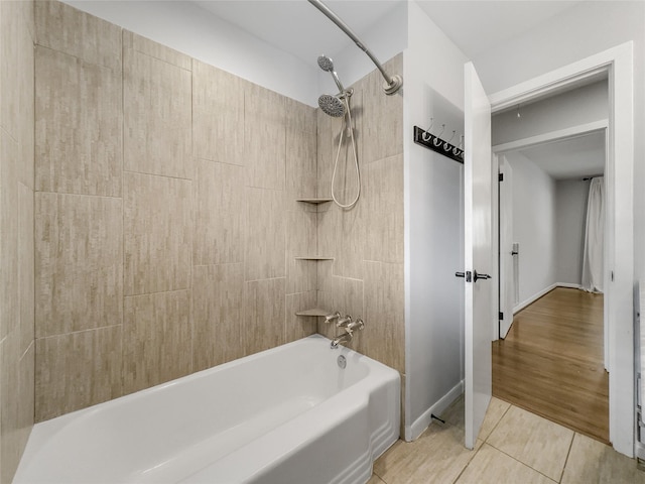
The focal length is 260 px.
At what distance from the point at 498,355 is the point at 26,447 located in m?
3.21

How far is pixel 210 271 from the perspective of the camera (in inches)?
59.8

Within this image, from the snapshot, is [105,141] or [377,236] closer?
[105,141]

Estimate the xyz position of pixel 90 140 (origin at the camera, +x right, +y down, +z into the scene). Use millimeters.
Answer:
(-1039, -453, 1172)

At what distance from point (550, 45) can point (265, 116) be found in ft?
5.98

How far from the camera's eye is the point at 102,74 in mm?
1204

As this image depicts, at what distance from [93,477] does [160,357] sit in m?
0.47

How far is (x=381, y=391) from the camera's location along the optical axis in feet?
4.48

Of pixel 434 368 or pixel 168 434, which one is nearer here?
pixel 168 434

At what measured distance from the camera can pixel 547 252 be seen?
525 cm

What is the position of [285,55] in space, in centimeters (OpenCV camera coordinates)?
(-26, -132, 186)

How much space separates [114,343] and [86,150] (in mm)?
890

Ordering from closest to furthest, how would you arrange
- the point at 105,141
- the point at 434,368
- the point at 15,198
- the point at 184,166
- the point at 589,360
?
the point at 15,198 → the point at 105,141 → the point at 184,166 → the point at 434,368 → the point at 589,360

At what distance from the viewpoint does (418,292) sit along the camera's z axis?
1.53 meters

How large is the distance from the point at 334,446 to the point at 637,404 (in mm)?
1571

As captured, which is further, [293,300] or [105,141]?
[293,300]

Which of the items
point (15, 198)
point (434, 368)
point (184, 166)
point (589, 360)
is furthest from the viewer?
point (589, 360)

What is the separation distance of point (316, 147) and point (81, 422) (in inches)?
79.1

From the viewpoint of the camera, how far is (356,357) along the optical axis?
1664 millimetres

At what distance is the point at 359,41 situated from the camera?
4.11ft

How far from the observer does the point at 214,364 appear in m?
1.54

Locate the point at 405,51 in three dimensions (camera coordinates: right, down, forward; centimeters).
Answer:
(46, -105, 145)

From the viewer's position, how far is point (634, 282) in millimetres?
1321
